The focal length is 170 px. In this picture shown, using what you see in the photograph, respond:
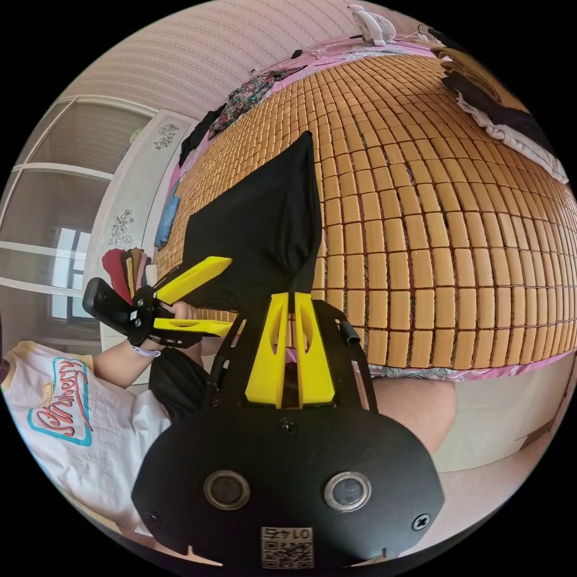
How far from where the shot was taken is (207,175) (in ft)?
1.583

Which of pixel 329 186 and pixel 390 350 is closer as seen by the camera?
pixel 390 350

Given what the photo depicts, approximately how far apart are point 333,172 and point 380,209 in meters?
0.090

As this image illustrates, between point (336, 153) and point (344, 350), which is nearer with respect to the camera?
point (344, 350)

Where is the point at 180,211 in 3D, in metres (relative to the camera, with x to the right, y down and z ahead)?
(-0.495, -0.374, 0.619)

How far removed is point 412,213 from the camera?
135 millimetres

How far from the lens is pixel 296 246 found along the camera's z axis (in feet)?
0.677

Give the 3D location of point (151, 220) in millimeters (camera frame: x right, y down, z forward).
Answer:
(-998, -527, 902)

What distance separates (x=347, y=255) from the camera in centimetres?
17.8

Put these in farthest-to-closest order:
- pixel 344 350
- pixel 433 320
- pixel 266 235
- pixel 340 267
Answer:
pixel 266 235, pixel 340 267, pixel 433 320, pixel 344 350

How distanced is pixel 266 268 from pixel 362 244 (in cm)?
13.4

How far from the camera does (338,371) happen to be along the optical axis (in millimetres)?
66

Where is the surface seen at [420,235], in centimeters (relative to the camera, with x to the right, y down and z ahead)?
(13.1, -5.8, 13.1)

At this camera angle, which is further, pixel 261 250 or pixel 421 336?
pixel 261 250

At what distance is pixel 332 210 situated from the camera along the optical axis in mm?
191

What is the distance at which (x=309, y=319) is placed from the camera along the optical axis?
0.306ft

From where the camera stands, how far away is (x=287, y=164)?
0.768 ft

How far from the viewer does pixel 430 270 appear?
0.411 ft

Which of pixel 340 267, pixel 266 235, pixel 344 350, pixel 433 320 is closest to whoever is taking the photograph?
pixel 344 350

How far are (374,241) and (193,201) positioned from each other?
0.650 meters

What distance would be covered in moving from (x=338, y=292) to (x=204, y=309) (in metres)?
0.298

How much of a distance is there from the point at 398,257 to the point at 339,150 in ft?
0.592

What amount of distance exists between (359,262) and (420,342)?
0.103m
